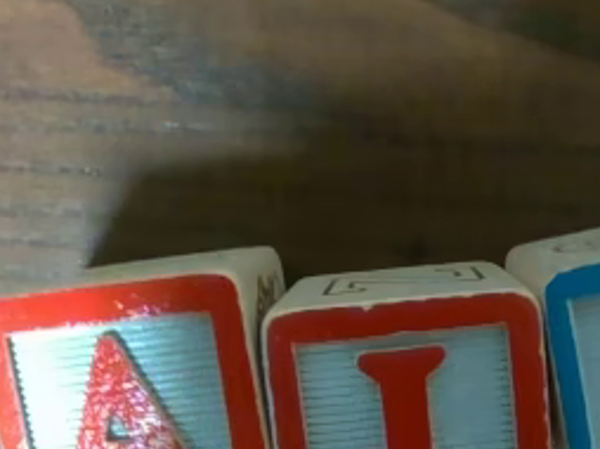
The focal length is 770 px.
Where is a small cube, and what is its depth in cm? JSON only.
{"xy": [405, 350], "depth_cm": 7.9}
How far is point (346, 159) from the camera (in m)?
0.106
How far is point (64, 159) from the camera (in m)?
0.107
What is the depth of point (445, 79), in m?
0.104
